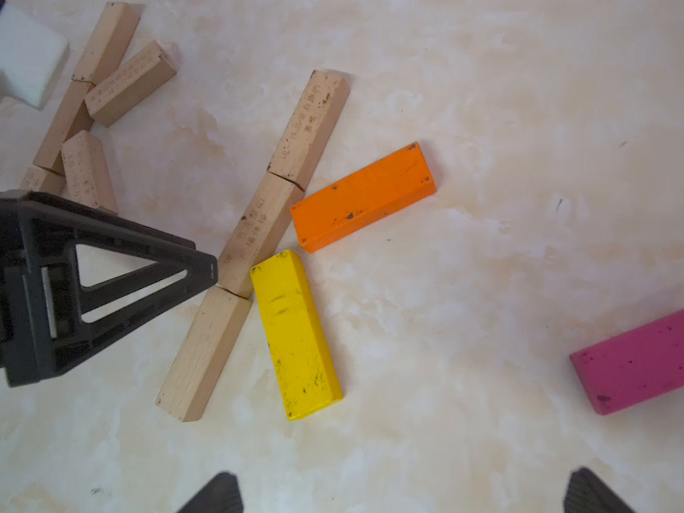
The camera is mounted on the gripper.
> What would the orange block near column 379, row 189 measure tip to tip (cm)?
It comes to about 8.8 cm.
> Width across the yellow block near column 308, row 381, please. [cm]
roughly 3.3 cm
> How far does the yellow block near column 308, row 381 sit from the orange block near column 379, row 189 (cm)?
About 11.2 cm.
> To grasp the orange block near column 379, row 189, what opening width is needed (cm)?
roughly 3.2 cm
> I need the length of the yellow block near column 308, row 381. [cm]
I'd put the yellow block near column 308, row 381 at 9.0 cm.
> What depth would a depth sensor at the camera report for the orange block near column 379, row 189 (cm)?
I'd estimate 22.8 cm.
